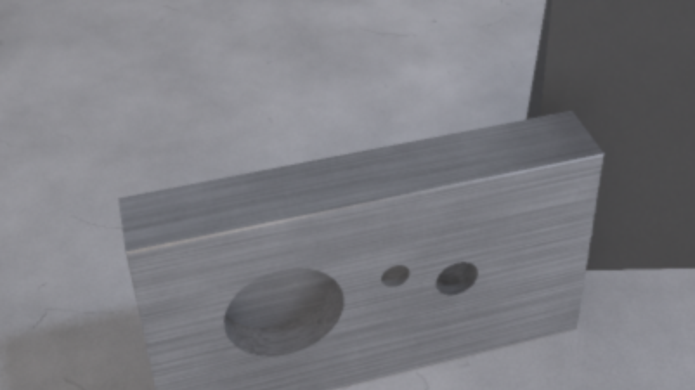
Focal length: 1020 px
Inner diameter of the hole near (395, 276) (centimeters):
0.8
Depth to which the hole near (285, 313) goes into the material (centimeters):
1.1
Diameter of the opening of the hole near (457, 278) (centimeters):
1.3
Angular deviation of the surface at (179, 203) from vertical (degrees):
90
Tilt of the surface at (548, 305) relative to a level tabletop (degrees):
90
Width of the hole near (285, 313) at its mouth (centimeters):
3.3
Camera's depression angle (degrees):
41
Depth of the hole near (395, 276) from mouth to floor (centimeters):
0.5
